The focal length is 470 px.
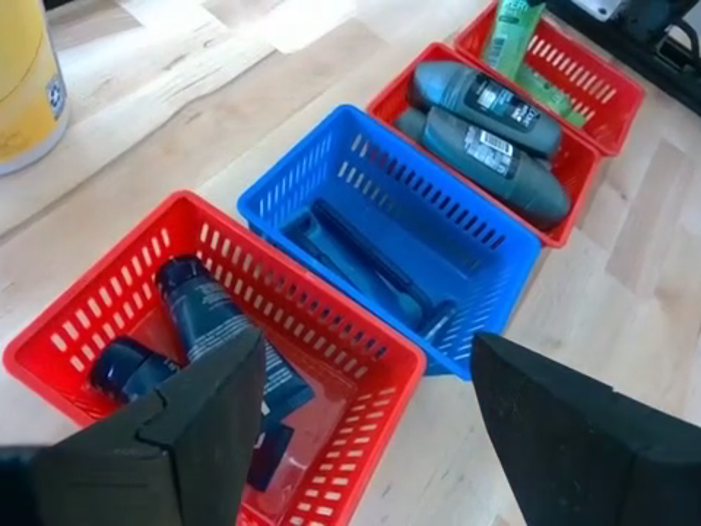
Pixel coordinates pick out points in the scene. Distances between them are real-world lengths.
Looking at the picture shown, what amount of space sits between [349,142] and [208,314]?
0.152m

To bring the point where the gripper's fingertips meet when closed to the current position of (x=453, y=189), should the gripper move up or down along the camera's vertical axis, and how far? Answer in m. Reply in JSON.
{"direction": "up", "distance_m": 0.066}

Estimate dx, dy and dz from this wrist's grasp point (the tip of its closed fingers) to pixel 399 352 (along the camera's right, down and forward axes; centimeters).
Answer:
(1.9, 2.4, 12.6)

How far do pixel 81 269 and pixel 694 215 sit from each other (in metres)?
0.525

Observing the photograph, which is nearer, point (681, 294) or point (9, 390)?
point (9, 390)

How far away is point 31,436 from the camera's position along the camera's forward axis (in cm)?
21.5

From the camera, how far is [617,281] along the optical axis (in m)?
0.391

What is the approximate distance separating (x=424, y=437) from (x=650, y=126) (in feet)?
1.438

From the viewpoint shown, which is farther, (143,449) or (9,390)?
(9,390)

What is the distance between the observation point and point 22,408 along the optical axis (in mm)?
219

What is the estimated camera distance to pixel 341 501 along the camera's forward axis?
0.195 metres

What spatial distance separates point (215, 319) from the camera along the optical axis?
22.8cm

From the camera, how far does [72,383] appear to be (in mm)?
212

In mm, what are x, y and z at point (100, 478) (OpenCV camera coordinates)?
(-23, 20, 41)

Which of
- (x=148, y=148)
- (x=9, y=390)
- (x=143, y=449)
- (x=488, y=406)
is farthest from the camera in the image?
(x=148, y=148)

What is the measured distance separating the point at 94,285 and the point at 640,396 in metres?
0.358

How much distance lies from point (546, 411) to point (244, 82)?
351 millimetres

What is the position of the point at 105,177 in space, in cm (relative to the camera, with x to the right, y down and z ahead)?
(-15.5, -5.4, 29.1)

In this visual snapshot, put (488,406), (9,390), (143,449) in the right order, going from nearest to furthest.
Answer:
(143,449)
(488,406)
(9,390)

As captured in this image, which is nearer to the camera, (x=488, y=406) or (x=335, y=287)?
(x=488, y=406)

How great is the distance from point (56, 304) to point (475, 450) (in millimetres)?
238

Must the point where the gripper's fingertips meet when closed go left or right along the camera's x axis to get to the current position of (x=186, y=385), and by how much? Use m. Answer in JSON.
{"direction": "left", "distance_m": 0.031}

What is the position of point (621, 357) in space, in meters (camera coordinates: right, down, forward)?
(0.198, 0.069, 0.354)

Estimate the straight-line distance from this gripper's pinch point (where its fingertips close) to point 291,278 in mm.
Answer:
132

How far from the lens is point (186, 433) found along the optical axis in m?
0.060

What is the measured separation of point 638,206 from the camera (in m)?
0.444

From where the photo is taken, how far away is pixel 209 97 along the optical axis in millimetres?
347
